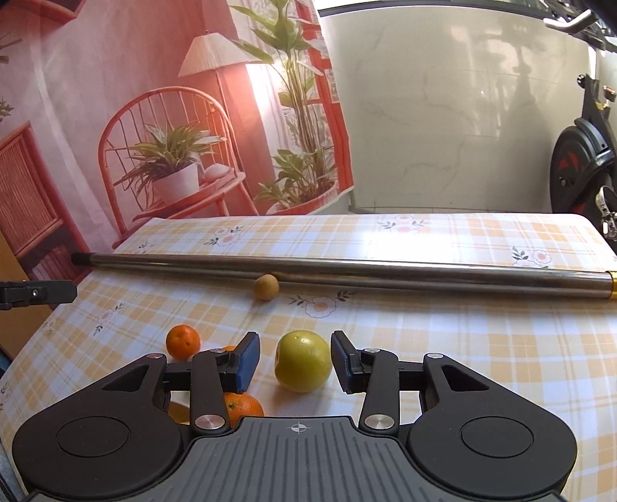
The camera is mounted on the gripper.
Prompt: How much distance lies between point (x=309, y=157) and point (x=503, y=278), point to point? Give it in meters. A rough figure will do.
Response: approx. 0.90 meters

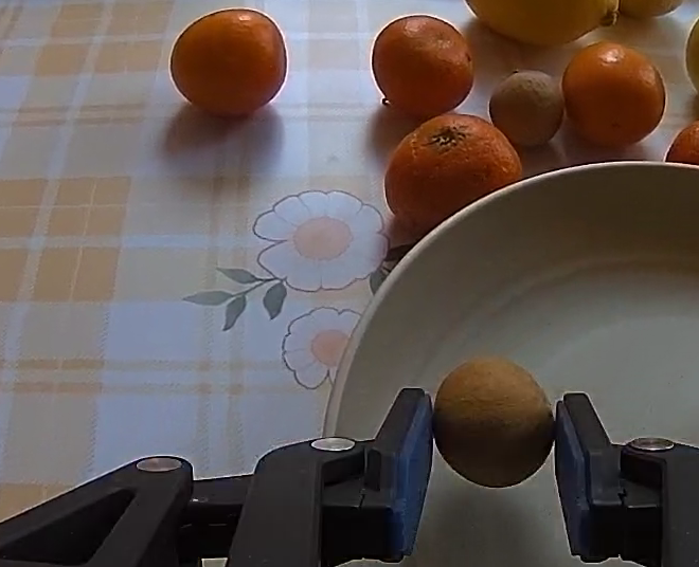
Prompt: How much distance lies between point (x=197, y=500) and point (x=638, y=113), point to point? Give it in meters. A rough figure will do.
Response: approx. 0.21 meters

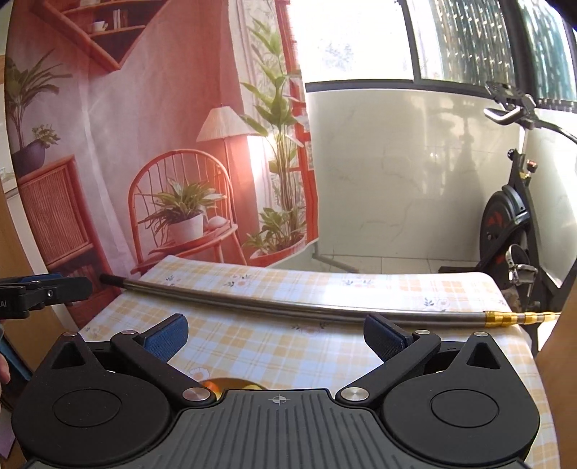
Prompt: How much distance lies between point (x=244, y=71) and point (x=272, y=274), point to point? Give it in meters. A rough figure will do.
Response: approx. 0.81 meters

